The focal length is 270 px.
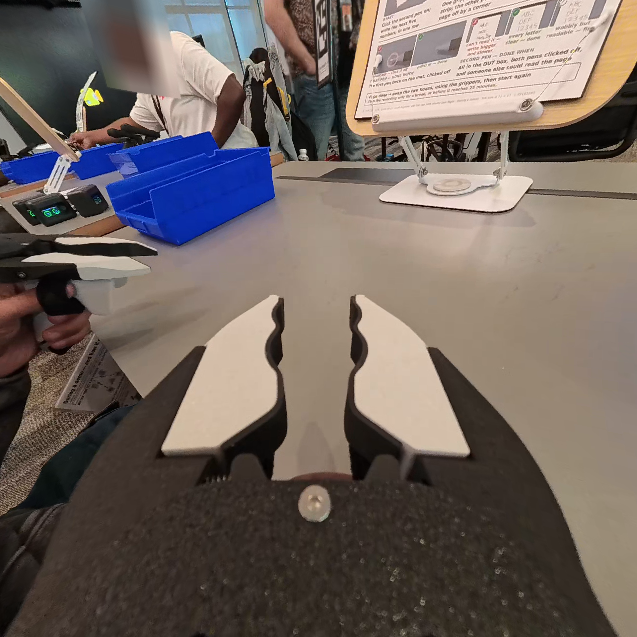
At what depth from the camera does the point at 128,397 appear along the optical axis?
695 mm

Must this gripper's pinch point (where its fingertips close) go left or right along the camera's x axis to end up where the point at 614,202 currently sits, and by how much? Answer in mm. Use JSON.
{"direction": "right", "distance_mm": 409}

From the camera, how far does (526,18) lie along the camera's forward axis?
0.30 m

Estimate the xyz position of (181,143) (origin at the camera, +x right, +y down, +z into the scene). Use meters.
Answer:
(-0.438, -0.560, 0.856)

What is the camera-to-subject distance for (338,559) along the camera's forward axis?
43 millimetres

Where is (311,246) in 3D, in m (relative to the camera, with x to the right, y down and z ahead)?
(-0.012, -0.113, 0.418)

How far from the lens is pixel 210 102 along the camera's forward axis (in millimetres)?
1138

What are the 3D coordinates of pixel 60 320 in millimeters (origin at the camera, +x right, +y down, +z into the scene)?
(-266, 2, 276)

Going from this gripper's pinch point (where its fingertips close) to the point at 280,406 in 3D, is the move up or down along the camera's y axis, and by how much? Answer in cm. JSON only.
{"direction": "down", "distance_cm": 3.3}

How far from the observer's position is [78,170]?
127.5 centimetres

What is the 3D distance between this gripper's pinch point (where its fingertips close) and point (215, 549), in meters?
0.11

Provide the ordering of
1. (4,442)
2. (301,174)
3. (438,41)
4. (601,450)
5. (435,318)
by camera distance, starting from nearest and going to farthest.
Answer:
(601,450)
(435,318)
(4,442)
(438,41)
(301,174)

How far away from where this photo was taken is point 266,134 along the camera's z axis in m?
1.34

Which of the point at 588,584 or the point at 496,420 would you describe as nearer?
the point at 588,584

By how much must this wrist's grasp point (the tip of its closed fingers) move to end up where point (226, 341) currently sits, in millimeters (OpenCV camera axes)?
(-32, 18, -49)

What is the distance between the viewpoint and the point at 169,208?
46.5cm

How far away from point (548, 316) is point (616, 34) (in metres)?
0.30

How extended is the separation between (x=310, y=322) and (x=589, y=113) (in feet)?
1.23

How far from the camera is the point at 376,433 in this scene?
67 mm

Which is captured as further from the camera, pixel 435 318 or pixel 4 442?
pixel 4 442

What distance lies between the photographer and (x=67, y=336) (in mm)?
289

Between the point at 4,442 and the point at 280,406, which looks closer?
the point at 280,406

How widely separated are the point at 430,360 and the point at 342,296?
0.22m

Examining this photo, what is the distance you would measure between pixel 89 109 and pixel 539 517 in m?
4.35

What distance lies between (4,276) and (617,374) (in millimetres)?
476

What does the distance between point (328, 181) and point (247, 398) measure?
0.71m

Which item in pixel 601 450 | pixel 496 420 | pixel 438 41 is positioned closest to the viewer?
pixel 496 420
